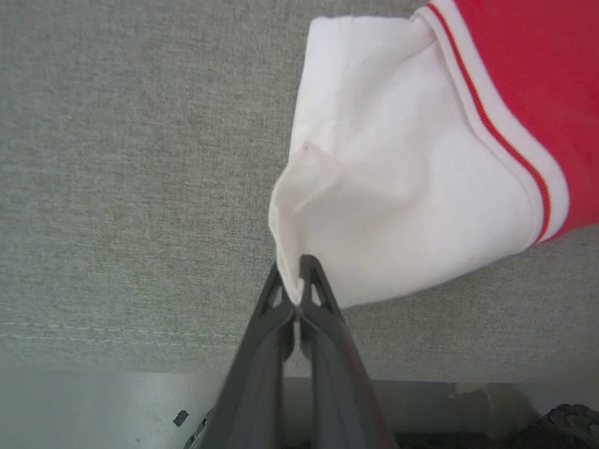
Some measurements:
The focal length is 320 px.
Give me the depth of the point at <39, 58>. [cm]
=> It's 12.3 cm away.
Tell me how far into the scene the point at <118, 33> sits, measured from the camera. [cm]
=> The camera is 12.5 cm from the point at <118, 33>.
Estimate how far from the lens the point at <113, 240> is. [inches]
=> Somewhere near 5.1 in.
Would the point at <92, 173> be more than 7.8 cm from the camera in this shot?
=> Yes
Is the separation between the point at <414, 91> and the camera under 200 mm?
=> Yes
